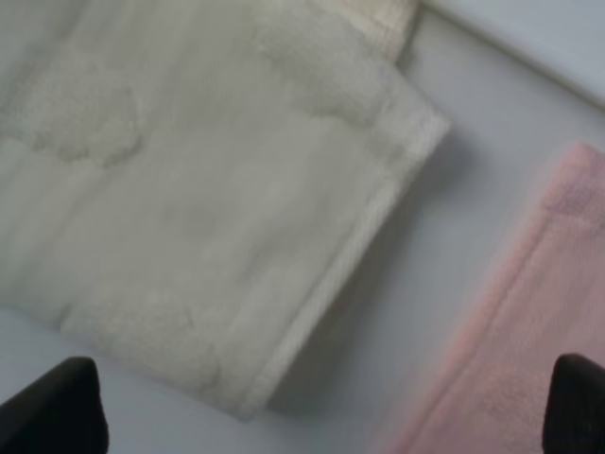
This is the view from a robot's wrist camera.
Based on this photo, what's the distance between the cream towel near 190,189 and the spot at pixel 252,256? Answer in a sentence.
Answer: It's about 1.1 inches.
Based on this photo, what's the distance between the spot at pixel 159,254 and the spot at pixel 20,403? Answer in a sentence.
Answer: It's about 3.1 inches.
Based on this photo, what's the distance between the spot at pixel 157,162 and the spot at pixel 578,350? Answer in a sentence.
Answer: It's about 5.4 inches.
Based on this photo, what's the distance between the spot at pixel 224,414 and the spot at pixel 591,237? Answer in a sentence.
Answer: It's about 4.8 inches.
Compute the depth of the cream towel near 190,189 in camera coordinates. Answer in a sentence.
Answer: It's roughly 6.6 inches from the lens.
